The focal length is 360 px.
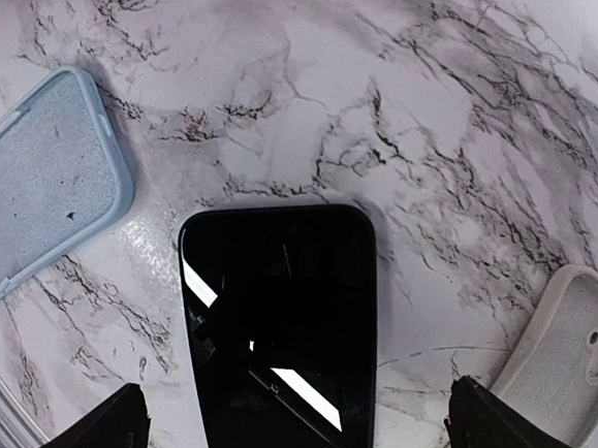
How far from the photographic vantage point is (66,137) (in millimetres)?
135

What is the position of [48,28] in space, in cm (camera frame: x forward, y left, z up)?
(13.5, 13.1, 10.3)

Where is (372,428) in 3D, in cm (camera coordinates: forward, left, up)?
(13.0, -3.1, -8.5)

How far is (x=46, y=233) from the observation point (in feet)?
0.450

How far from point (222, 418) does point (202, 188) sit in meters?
0.095

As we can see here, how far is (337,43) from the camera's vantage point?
0.420 ft

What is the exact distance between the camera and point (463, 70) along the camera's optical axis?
0.125m

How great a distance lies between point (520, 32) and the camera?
12.2cm

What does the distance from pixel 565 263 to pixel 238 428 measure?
0.521 feet

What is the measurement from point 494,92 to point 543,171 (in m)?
0.040

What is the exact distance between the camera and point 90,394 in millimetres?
142

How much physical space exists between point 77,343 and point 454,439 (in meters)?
0.162

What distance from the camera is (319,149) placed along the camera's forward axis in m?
0.130

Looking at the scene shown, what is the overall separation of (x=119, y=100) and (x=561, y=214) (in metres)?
0.197

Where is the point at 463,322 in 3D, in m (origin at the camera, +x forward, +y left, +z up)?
(0.130, -0.067, -0.040)

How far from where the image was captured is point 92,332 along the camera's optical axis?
14.0cm

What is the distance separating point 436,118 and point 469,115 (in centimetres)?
1.5

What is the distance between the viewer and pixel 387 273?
0.431 ft
